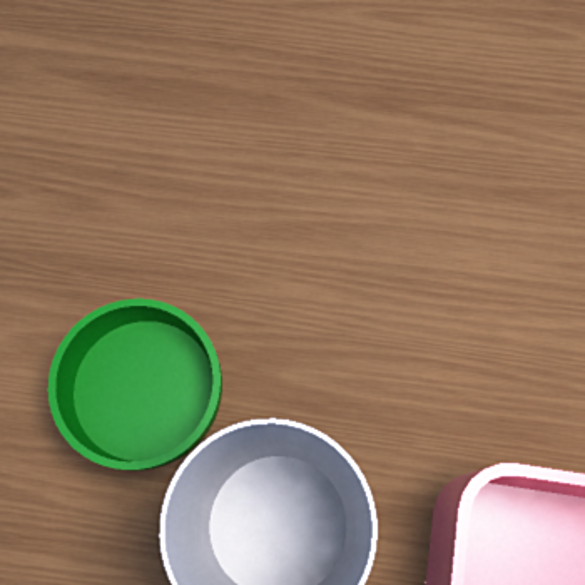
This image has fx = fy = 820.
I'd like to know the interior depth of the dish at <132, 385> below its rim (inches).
1 inch.
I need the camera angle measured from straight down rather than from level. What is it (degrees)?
15°.
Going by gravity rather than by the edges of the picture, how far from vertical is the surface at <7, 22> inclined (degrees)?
90°.
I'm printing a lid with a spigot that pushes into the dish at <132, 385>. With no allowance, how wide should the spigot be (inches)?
3 inches.
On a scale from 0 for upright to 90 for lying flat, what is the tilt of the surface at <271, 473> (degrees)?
90°.
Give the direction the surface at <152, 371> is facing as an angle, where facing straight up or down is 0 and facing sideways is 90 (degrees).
0°.
